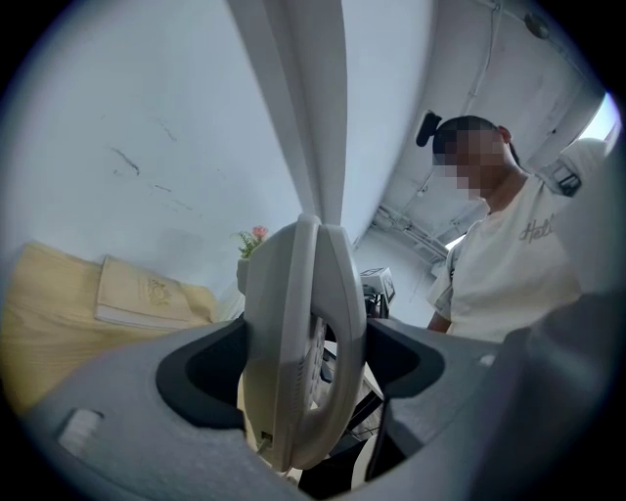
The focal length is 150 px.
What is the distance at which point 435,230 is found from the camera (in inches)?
89.49

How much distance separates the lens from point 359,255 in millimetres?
3332

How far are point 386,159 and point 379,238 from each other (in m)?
2.529

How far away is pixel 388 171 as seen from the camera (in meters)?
1.490

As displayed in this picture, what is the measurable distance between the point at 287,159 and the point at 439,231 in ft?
9.775

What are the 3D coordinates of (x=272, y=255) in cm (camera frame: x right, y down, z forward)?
(-2.2, 0.4, 8.0)

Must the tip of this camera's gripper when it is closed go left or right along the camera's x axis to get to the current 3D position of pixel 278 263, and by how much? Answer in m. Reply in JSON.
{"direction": "left", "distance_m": 0.026}

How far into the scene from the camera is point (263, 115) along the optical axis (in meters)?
0.329

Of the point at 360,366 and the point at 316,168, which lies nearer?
the point at 360,366

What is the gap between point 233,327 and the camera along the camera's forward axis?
0.227 feet

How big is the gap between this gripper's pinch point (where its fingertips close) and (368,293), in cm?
17.0

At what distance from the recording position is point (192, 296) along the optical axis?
41.0 centimetres

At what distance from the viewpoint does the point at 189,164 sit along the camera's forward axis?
10.41 inches

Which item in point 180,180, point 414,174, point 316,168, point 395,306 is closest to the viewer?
point 180,180

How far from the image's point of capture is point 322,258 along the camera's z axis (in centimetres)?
7.5

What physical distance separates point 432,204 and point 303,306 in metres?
2.831

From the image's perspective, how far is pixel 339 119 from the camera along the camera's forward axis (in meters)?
0.381

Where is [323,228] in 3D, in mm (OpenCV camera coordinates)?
(6, -11, 80)

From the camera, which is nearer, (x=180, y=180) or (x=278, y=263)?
(x=278, y=263)

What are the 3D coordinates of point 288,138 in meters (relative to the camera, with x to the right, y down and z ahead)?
(-0.083, -0.391, 0.449)

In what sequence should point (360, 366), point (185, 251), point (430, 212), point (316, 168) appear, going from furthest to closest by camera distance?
point (430, 212)
point (316, 168)
point (185, 251)
point (360, 366)

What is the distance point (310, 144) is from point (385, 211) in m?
2.708

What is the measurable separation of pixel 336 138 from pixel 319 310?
1.910ft

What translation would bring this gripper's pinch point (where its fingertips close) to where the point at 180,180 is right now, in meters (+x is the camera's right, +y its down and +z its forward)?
(-0.324, -0.218, 0.158)

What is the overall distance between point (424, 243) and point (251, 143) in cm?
341.9

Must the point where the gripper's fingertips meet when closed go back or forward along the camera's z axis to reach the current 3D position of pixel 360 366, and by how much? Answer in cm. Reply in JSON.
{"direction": "back", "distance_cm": 5.0}
